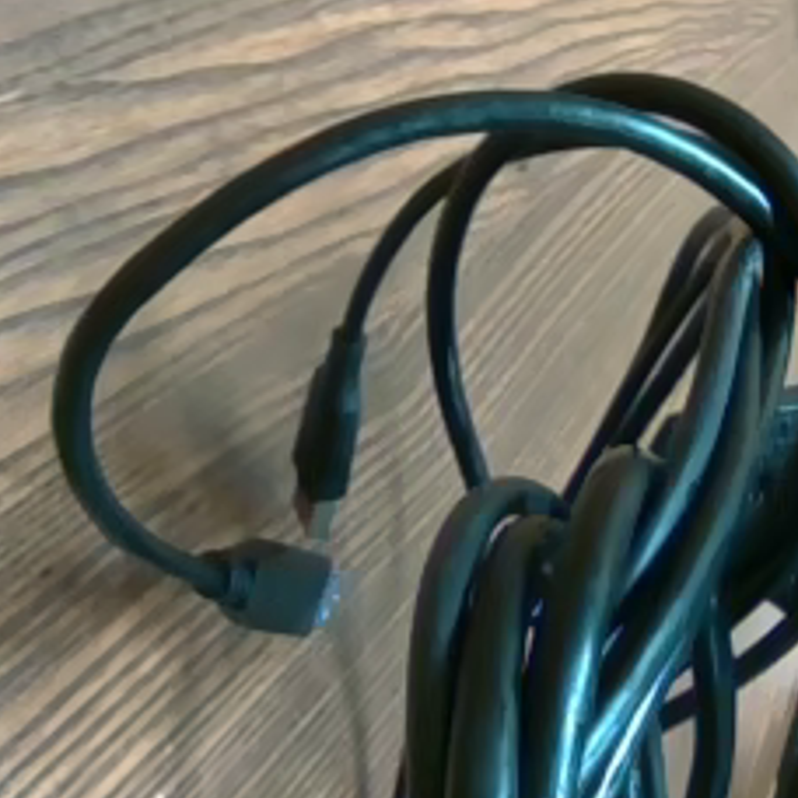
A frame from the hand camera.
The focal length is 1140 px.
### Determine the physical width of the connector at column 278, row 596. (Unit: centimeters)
2.1 cm

